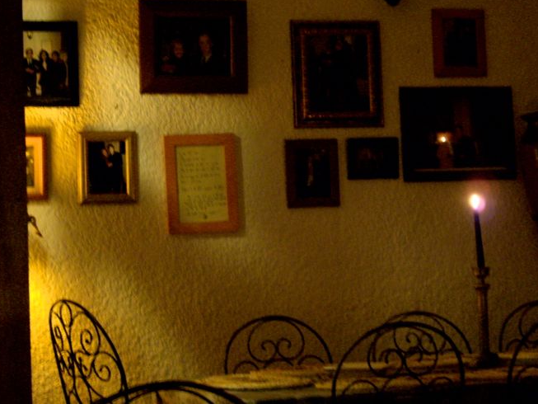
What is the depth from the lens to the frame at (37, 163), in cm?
474.9
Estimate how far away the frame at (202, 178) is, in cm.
488.5
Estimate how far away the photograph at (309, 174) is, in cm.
497.9
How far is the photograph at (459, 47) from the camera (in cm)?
515.9
